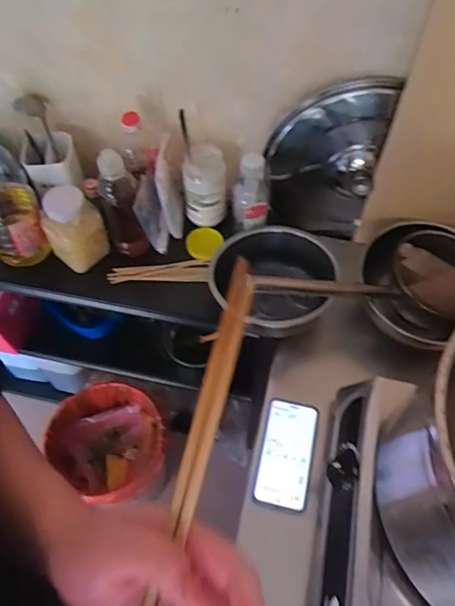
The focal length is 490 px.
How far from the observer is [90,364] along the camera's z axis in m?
1.269

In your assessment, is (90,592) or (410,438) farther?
(410,438)

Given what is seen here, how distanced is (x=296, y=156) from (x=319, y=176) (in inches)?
2.89

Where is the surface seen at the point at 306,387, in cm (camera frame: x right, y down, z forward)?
(15.3, 16.3, 94.1)

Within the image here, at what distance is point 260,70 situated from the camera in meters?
0.863

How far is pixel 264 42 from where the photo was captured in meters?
0.815

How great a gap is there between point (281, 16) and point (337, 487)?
0.751m

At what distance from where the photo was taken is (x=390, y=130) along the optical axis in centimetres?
78.1

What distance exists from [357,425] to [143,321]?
24.82 inches

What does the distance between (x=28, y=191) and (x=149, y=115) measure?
0.897ft

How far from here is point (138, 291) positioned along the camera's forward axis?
0.955 metres

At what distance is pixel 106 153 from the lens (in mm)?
800

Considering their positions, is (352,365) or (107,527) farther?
(352,365)

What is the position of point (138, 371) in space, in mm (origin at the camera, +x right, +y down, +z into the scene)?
(-233, 179, 1270)

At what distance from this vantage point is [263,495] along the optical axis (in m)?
0.740

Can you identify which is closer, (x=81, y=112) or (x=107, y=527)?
(x=107, y=527)

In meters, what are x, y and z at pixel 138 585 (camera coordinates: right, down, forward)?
(-0.048, 0.152, 0.261)

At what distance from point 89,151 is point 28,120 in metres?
0.162

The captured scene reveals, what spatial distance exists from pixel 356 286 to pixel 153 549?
2.015ft

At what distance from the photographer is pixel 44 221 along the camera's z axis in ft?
2.903

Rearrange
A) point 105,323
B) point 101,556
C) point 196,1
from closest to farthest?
point 101,556 → point 196,1 → point 105,323

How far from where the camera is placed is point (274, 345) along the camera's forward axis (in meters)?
0.936

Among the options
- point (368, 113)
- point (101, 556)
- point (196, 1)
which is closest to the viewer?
point (101, 556)
